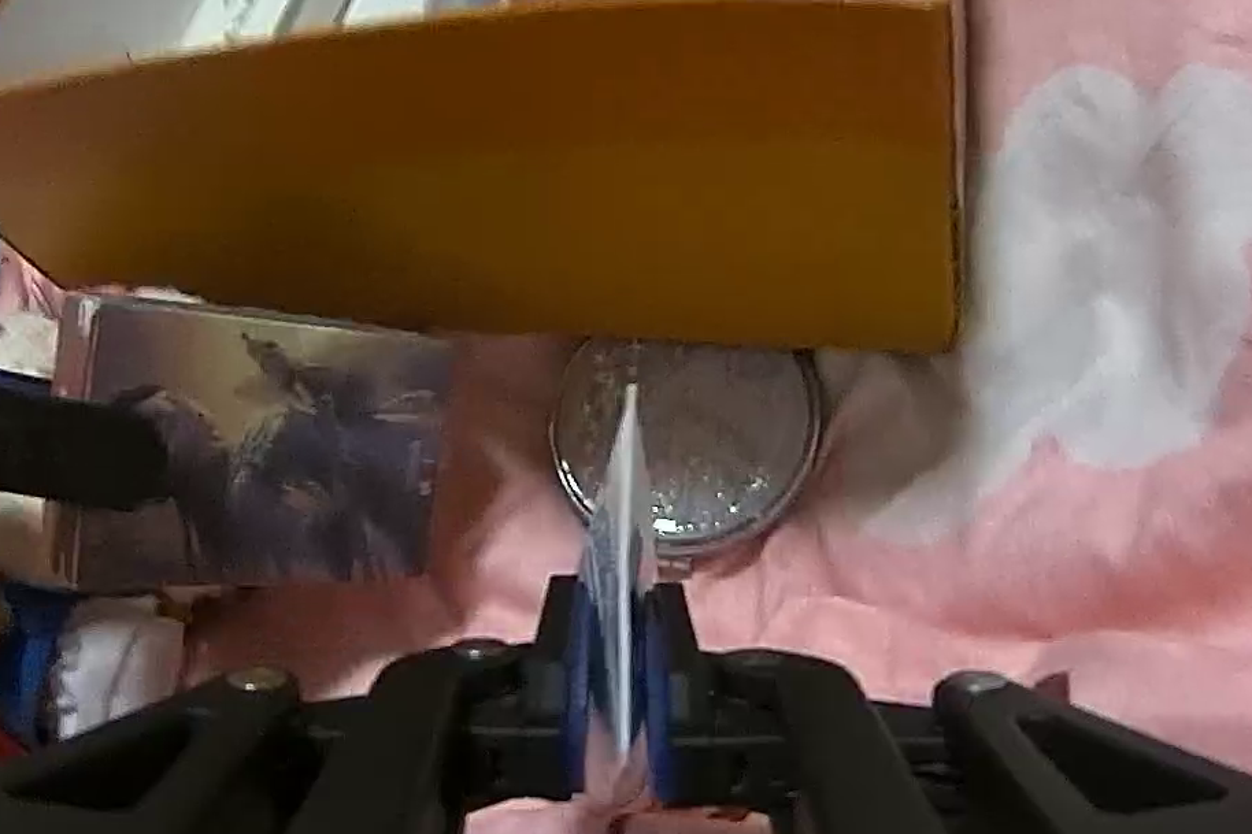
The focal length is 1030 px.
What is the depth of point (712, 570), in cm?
25.9
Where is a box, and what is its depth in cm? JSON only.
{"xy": [723, 167], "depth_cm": 20.3}
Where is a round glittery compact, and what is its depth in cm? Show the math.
Position in the image: (732, 421)
Opposite edges: (553, 441), (812, 461)
Apparent size = √((812 − 553)² + (461 − 441)²) = 260 px
Physical size ≈ 7.0 cm
Distance = focal length × physical size / apparent size = 1030 × 7.0 / 260 = 27.7 cm
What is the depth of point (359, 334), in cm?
22.0
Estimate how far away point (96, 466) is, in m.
0.166
